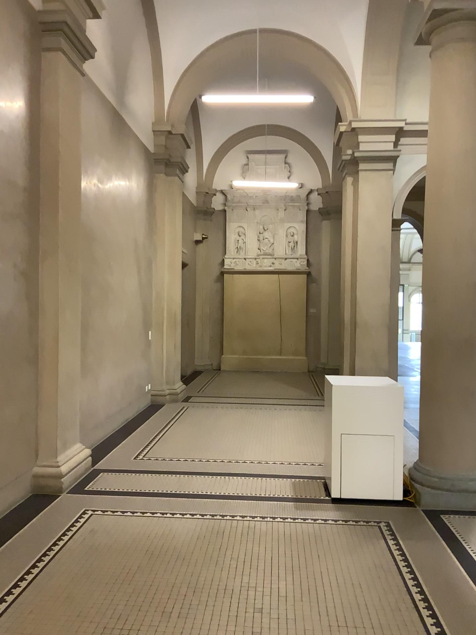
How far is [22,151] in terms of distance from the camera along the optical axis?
438cm

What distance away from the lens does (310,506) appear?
4363 millimetres

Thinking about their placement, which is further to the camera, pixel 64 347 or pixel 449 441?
pixel 64 347

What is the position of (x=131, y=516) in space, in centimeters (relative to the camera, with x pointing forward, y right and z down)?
(410, -82, 159)

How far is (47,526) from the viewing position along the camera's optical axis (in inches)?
153

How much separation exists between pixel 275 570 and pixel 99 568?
1094mm

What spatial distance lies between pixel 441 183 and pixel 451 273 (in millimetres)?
779

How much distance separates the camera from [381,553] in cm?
352

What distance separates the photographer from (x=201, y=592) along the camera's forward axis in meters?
3.02

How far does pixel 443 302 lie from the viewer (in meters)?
4.51

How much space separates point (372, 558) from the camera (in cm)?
345

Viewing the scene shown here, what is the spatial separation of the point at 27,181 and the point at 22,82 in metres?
0.81

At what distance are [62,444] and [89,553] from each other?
1538 millimetres

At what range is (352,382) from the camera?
4641 mm

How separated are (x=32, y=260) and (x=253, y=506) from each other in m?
2.78

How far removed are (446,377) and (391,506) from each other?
3.87 feet

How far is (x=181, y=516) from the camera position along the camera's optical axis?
13.5 ft

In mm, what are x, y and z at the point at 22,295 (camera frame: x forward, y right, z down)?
(4387, -1783, -128)

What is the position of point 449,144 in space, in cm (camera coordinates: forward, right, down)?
(454, 182, -143)
